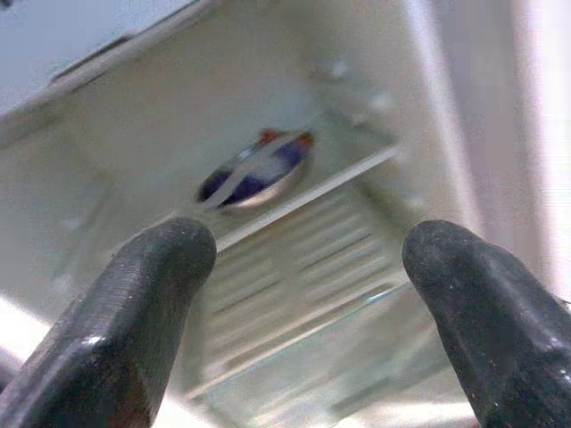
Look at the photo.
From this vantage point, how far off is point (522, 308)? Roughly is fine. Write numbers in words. six centimetres
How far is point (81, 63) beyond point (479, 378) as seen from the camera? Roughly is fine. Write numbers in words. twenty-one centimetres
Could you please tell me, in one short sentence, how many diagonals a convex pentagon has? A convex pentagon has five diagonals.
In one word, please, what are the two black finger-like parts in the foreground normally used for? Gripping
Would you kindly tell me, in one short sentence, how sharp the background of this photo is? The background is blurry and out of focus.
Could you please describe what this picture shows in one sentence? Two black gripper fingers reach toward the inside of a pale, refrigerator-like compartment, where a shiny, dark blue rounded object with a bit of red sits on a shelf.
